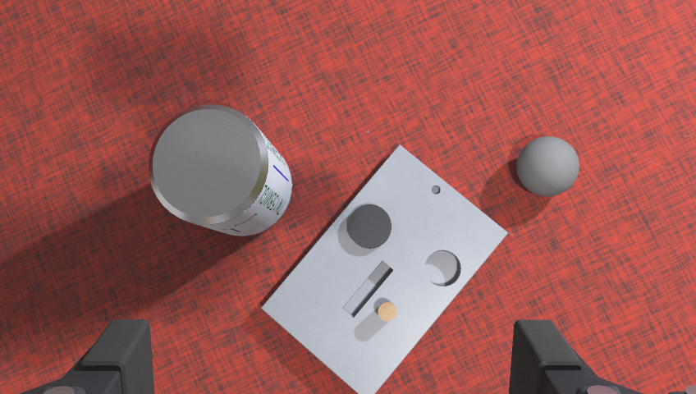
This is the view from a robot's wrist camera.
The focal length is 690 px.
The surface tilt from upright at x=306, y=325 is 90 degrees.
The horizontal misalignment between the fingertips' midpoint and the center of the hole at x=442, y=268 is 56 mm.
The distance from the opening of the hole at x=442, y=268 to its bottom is 12 mm.
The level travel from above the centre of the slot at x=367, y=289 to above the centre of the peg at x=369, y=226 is 44 mm.
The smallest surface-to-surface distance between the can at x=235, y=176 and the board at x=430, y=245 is 34 mm.
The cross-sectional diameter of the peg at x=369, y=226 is 31 mm.
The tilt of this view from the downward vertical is 8 degrees.
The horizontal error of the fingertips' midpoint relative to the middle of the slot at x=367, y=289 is 14 mm.
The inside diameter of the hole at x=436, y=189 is 6 mm.
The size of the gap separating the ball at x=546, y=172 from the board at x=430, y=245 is 32 mm.
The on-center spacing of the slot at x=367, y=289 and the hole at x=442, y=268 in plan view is 55 mm.
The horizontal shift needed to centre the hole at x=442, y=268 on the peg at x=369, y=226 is 60 mm.
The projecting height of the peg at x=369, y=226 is 7 mm.
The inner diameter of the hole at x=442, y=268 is 26 mm.
